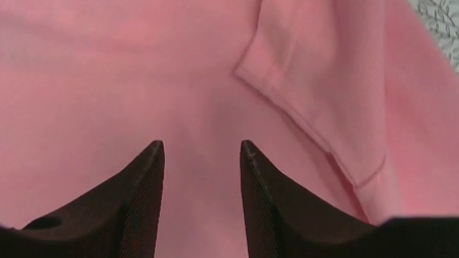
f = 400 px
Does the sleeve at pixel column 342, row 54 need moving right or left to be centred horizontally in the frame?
Left.
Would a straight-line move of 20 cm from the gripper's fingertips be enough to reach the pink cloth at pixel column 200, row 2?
Yes.
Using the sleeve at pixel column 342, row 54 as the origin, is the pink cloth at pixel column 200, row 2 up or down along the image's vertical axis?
Up.
